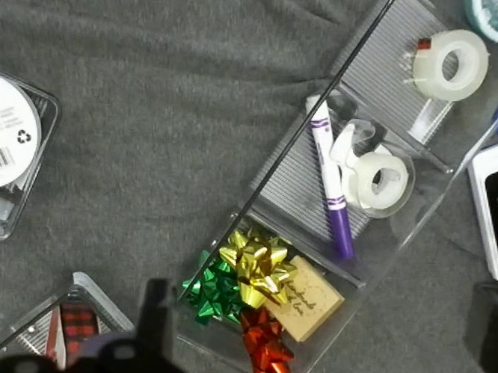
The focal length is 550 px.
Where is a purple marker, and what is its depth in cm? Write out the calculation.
Position in the image: (319, 122)
Edges: (317, 109), (345, 258)
Apparent size = sqrt((345 - 317)^2 + (258 - 109)^2) = 152 px
Physical size: about 12.3 cm
Distance = focal length * physical size / apparent size = 550 * 12.3 / 152 = 44.5 cm
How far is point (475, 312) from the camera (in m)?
0.159
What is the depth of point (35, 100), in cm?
40.5
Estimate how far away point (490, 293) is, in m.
0.151
